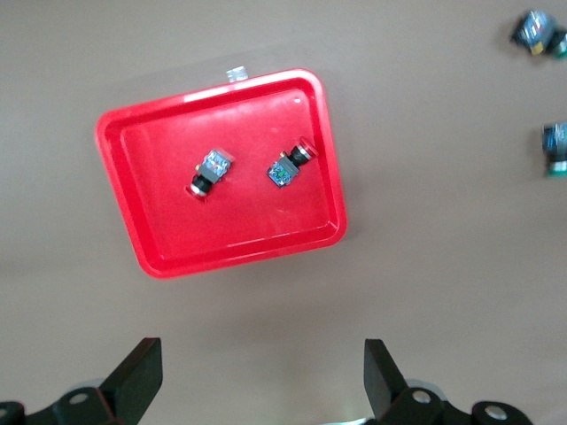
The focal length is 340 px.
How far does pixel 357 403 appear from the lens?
642 mm

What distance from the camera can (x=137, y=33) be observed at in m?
0.477

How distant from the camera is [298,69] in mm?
467

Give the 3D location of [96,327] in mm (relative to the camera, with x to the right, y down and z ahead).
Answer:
(-332, 194, 594)

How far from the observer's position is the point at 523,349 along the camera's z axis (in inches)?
24.24

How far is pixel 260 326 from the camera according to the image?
597 millimetres

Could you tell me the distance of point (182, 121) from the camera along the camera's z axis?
0.508 meters

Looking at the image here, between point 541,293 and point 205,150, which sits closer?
point 205,150

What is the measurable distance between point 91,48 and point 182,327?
45.6 centimetres

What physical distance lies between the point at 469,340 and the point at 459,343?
0.018 m

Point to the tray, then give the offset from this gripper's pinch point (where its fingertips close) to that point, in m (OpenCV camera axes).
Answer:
(150, 261), offset (-0.205, 0.010, 0.379)

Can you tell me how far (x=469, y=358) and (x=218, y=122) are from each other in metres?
0.598

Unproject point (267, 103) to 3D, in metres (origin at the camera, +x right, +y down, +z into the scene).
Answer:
(-0.027, -0.166, 0.502)

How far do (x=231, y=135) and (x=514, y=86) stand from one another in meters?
0.424

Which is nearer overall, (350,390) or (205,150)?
(205,150)

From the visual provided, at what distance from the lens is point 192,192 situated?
0.534 m

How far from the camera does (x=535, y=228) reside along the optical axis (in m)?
0.558
